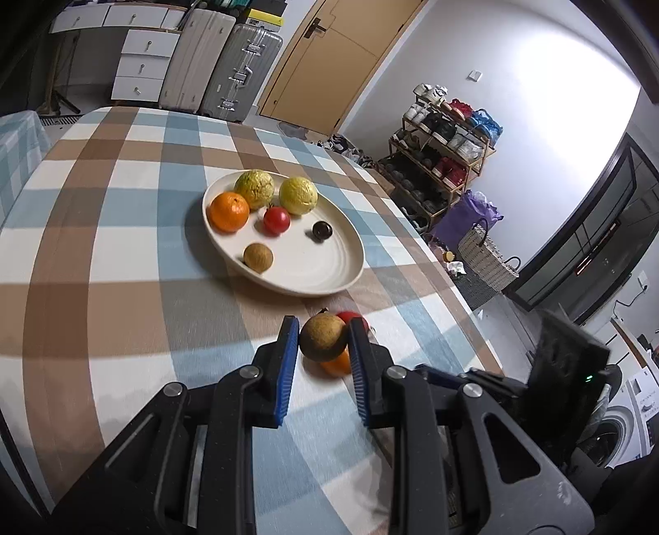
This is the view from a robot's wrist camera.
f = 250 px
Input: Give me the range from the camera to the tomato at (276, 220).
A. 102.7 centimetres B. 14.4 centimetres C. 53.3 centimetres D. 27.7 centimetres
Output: D
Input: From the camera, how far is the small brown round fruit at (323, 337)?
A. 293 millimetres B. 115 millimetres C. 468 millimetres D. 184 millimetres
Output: B
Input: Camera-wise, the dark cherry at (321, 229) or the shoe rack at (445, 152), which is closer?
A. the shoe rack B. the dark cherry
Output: B
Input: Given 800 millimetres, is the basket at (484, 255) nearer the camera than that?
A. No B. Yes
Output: A
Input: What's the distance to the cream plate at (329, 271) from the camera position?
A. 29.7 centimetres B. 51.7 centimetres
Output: A
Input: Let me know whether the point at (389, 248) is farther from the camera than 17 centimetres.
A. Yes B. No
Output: A
